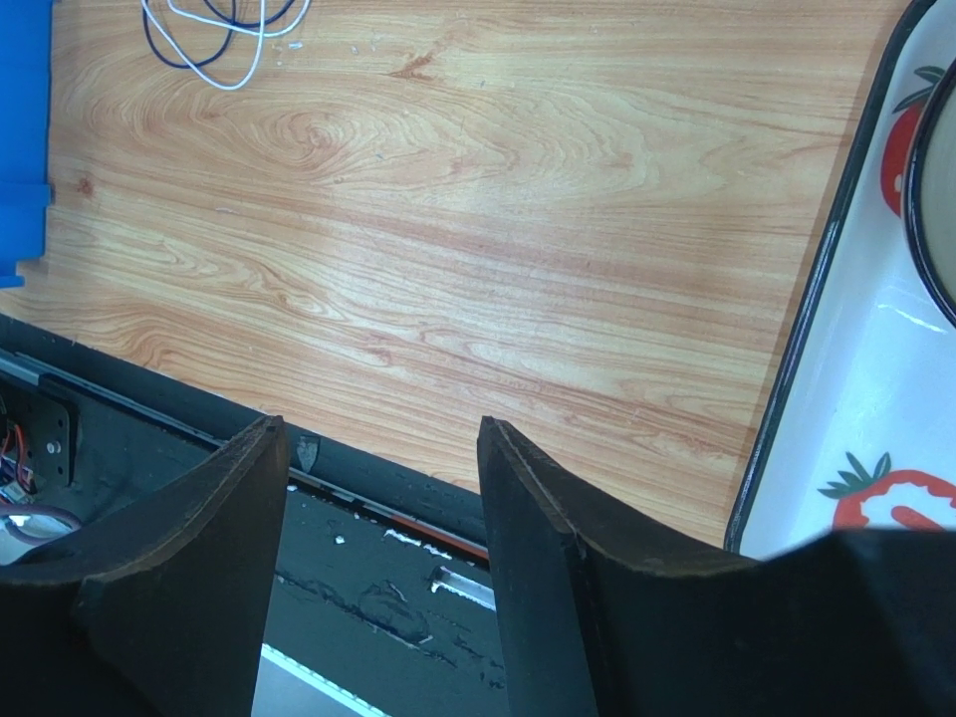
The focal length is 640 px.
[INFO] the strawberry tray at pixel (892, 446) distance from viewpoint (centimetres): 23.7
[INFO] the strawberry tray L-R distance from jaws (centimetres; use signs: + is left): -19.1
